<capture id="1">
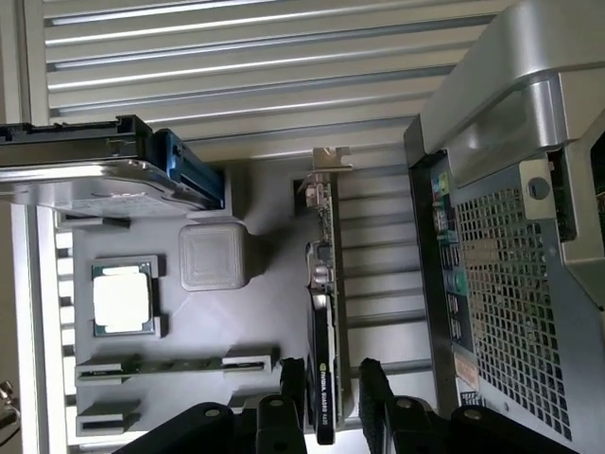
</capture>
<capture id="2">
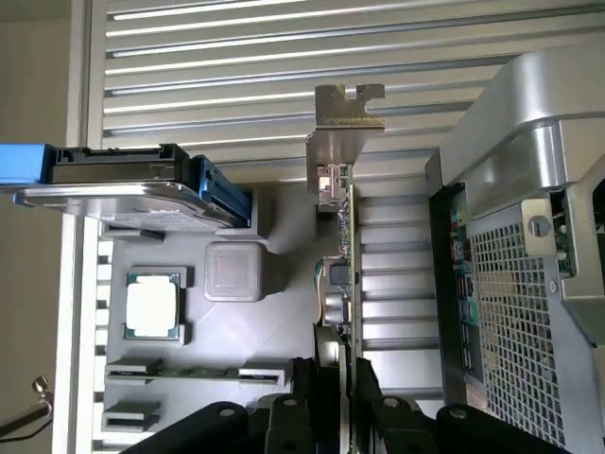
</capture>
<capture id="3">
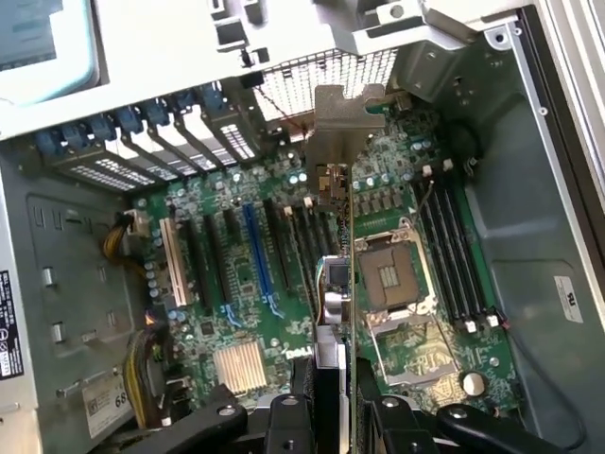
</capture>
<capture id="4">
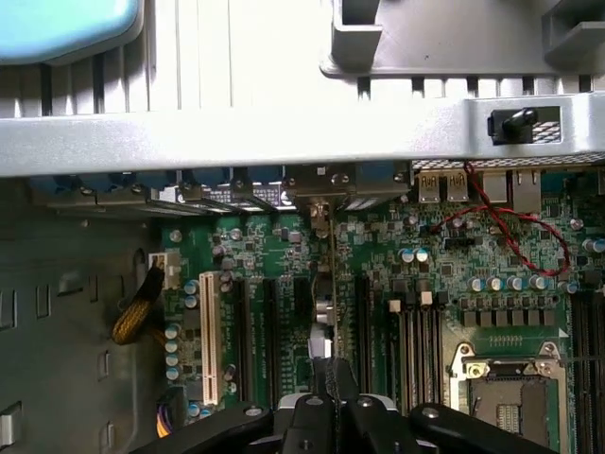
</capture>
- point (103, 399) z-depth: 19.6cm
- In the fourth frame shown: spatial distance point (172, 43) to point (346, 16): 13.0cm
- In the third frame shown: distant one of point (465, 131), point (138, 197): point (138, 197)
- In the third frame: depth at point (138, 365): 28.2cm
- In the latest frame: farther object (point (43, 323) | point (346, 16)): point (346, 16)
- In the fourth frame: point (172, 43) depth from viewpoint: 27.4cm
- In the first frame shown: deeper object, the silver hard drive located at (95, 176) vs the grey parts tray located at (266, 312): the grey parts tray
